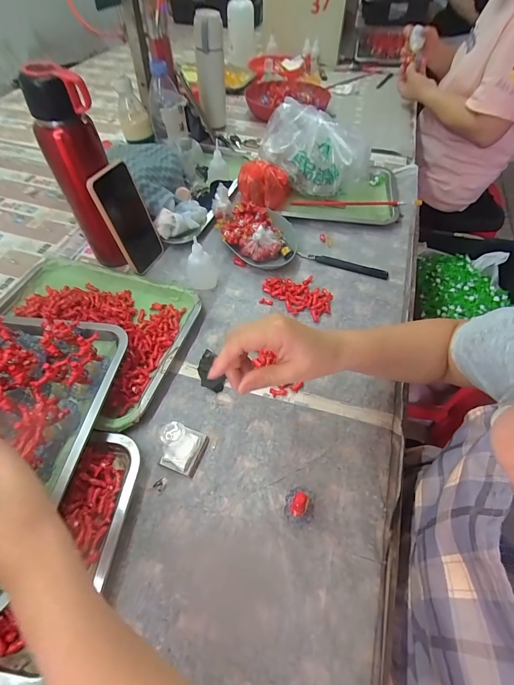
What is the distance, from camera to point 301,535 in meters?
0.340

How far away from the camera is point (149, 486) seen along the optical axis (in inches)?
14.50

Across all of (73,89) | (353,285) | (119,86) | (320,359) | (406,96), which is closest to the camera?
(320,359)

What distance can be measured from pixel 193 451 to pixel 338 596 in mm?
202

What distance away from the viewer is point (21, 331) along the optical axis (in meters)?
0.453

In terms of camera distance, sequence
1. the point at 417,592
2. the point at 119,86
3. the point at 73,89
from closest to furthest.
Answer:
the point at 417,592, the point at 73,89, the point at 119,86

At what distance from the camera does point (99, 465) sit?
36.7 cm

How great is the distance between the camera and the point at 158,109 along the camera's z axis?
2.092 feet

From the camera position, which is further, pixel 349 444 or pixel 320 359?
pixel 349 444

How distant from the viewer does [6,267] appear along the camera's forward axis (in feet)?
1.882

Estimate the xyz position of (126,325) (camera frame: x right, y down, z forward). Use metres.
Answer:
(-0.191, -0.026, 0.482)

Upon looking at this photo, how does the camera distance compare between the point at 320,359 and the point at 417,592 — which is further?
the point at 417,592

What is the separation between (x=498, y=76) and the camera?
0.725 m

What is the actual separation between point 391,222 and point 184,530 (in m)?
0.601

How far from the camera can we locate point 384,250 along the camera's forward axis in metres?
0.590

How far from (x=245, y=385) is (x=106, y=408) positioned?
224 mm

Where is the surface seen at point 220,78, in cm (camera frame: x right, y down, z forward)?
(-8.9, -65.0, 80.6)

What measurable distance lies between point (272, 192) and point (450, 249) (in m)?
0.588

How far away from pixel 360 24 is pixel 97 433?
5.758 feet

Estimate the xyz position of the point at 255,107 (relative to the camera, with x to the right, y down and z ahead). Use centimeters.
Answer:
(-0.3, -62.0, 86.3)

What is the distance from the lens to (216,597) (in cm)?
31.1

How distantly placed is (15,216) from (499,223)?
1375mm
